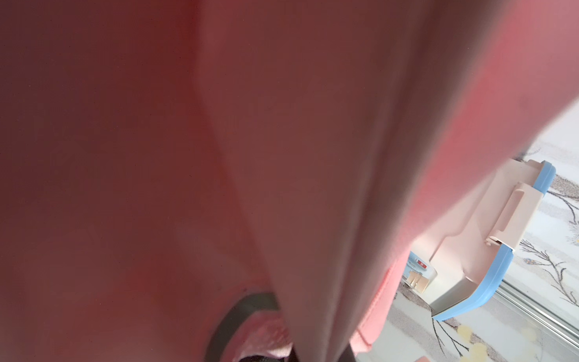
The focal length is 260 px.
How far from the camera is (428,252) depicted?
0.381 meters

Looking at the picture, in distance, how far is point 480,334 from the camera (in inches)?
26.17

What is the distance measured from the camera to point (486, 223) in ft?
1.135

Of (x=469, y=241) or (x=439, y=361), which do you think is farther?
(x=439, y=361)

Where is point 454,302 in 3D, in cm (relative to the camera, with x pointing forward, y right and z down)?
(40.2, 27.1, 18.7)

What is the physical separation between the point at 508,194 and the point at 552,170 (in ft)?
0.248

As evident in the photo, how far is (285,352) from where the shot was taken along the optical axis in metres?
0.106

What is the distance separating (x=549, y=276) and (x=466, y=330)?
247 millimetres

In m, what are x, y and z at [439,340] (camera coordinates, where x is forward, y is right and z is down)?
(0.684, 0.419, 0.415)

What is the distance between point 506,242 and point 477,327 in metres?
0.531

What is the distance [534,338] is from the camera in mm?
632

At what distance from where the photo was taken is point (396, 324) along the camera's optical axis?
735mm

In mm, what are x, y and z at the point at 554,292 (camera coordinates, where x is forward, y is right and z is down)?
(591, 673, 265)

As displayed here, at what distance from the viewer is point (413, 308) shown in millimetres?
743

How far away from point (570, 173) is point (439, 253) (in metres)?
0.292

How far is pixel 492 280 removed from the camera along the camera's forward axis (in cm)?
30.8

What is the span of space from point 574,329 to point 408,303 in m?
0.422

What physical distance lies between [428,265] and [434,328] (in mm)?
446

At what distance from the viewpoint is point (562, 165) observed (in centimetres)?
40.5
